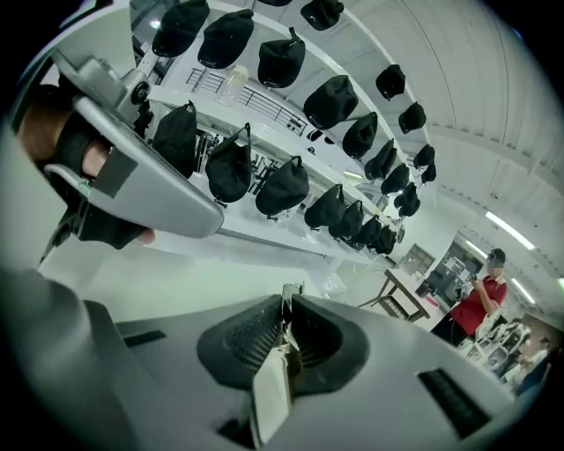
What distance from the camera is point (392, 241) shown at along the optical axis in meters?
1.04

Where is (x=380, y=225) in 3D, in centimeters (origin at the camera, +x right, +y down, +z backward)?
(64.9, -2.8, -79.1)

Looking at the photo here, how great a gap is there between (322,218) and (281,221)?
0.22 meters

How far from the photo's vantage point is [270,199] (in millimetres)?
470

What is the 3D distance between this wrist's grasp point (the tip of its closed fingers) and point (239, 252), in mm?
1176

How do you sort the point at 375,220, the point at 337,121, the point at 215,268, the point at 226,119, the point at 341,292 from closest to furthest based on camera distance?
the point at 215,268, the point at 226,119, the point at 337,121, the point at 375,220, the point at 341,292

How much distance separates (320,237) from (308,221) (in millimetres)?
307

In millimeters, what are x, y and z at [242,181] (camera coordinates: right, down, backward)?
(-138, -160, -416)

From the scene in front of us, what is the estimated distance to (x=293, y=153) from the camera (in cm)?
46.9

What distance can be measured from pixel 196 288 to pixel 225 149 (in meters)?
0.39

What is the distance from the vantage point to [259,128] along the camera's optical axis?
386 mm

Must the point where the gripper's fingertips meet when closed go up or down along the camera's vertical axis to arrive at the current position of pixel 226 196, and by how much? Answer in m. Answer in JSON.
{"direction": "up", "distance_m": 0.168}

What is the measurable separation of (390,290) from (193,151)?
7.223 feet

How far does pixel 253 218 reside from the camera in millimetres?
639

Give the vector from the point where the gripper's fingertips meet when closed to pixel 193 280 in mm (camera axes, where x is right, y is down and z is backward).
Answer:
(-103, 9, -30)

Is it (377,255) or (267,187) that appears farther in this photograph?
(377,255)

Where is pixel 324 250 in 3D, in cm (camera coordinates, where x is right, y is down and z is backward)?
(26.0, 13.9, -83.4)

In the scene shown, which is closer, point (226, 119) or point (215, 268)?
point (215, 268)

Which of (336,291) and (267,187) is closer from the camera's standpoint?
(267,187)

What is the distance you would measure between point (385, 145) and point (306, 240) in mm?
707

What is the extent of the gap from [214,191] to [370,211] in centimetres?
92.1

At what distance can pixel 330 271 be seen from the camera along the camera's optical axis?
163.6 centimetres

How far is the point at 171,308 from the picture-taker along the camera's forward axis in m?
0.10

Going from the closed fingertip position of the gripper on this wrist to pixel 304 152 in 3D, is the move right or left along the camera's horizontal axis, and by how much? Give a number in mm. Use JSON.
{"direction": "right", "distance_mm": 86}

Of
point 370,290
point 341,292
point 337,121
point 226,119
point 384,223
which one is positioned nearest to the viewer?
point 226,119

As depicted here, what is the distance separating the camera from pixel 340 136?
937 mm

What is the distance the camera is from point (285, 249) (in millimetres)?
1640
